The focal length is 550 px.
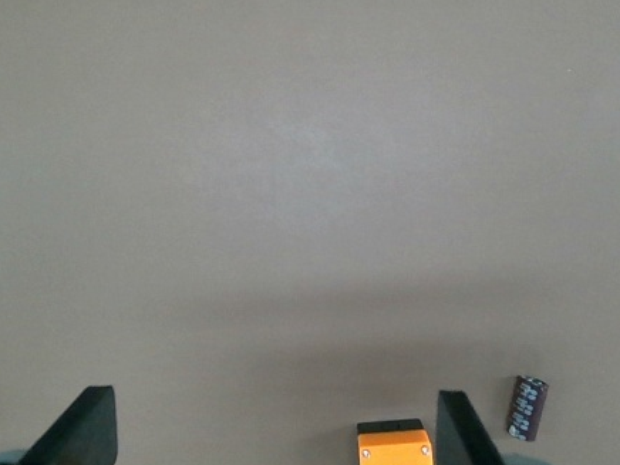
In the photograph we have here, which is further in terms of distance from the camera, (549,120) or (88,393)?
(549,120)

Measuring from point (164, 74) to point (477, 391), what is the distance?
49.2 cm

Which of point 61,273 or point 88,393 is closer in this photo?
point 88,393

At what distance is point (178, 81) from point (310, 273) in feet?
0.850

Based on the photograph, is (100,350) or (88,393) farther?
(100,350)

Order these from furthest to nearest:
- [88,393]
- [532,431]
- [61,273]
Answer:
[61,273] → [532,431] → [88,393]

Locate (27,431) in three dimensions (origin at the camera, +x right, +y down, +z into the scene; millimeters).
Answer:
(-319, 225, 634)

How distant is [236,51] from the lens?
602 mm

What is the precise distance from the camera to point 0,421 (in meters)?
0.635

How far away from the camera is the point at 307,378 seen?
2.022 feet

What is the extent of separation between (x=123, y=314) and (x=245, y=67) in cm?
30.8

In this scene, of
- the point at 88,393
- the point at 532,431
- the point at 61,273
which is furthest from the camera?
the point at 61,273

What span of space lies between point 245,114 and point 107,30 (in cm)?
18.3

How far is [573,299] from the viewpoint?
59.8 cm

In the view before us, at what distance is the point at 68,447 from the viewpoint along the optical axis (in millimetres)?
125

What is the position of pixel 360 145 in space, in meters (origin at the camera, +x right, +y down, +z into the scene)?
(0.056, -0.096, 0.601)

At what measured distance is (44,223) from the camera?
2.038ft

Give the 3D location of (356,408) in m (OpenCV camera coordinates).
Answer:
(0.051, 0.194, 0.615)

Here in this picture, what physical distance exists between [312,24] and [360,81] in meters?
0.083

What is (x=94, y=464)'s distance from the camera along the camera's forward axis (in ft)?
0.457

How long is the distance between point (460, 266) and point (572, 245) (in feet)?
0.409

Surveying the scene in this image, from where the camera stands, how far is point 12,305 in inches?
24.70

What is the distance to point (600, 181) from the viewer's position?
59.1cm
